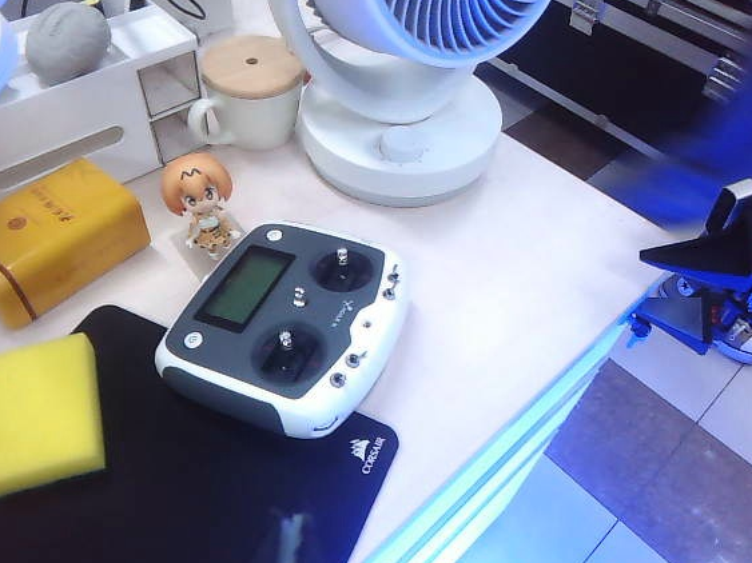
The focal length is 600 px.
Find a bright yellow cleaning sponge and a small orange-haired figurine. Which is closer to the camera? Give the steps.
Bright yellow cleaning sponge: at (42, 434), depth ≈ 39.9 cm
Small orange-haired figurine: at (197, 182), depth ≈ 47.7 cm
Compare the depths: 39.9 < 47.7
Answer: bright yellow cleaning sponge
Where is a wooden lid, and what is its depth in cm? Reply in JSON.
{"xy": [250, 67], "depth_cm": 60.3}
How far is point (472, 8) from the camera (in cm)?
47.7
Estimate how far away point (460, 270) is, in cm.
54.9
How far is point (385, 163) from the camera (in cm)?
56.5
